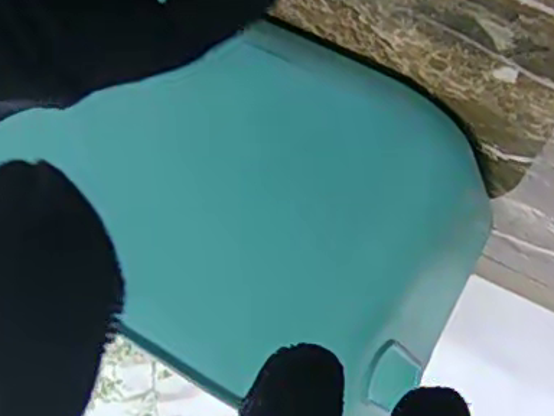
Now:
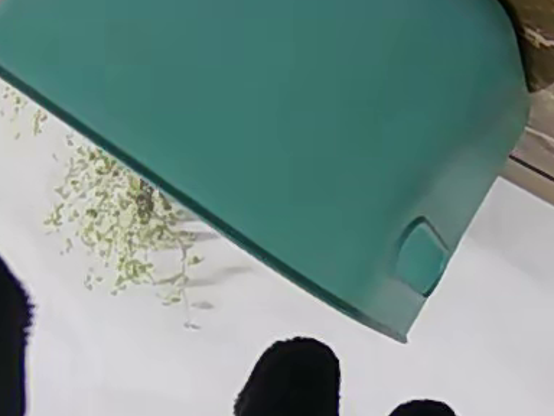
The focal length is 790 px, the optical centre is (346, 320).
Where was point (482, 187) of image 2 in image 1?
[452, 296]
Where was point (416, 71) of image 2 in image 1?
[375, 197]
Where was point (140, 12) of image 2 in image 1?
[94, 150]
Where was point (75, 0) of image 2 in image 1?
[28, 141]
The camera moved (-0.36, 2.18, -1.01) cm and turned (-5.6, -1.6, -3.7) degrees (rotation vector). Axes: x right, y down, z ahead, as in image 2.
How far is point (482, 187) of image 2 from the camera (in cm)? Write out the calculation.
Match in image 1: (452, 296)
Lens distortion: small
Without the rotation = (452, 296) rotated by (5.6, 1.6, 3.7) degrees = (479, 226)
Disparity in y = 226 - 187 = 39 px
Pixels from centre = 226 - 320 = -94 px
Depth = (focal length * move down - pixels from centre * move ahead) / disparity = (790 * 2.18 - (-94) * (-1.01)) / 39 = (1722.2 - 94.94) / 39 = 1627.26 / 39 = 41.7 cm
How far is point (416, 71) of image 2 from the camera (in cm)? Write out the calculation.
Match in image 1: (375, 197)
Lens distortion: small
Without the rotation = (375, 197) rotated by (5.6, 1.6, 3.7) degrees = (409, 119)
Disparity in y = 119 - 71 = 48 px
Pixels from centre = 119 - 320 = -201 px
Depth = (focal length * move down - pixels from centre * move ahead) / disparity = (790 * 2.18 - (-201) * (-1.01)) / 48 = (1722.2 - 203.01) / 48 = 1519.19 / 48 = 31.6 cm
